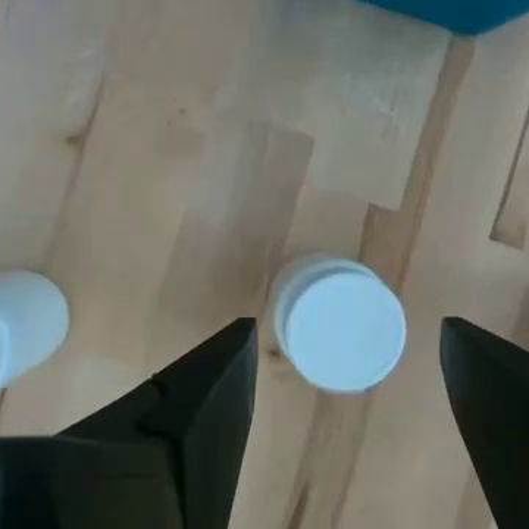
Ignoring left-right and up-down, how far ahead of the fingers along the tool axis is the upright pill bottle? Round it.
2 cm
